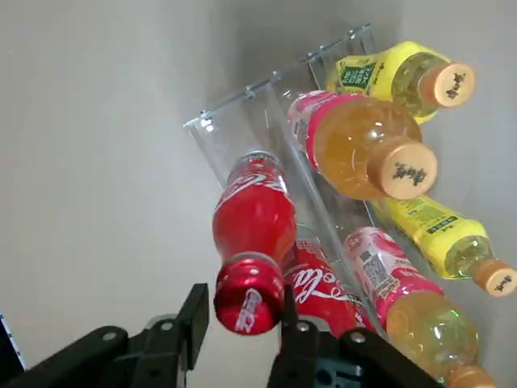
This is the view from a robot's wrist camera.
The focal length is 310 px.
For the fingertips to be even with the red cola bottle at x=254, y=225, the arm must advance 0.015 m.
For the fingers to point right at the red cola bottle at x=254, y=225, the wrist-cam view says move up.
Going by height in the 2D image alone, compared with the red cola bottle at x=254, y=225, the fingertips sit lower.
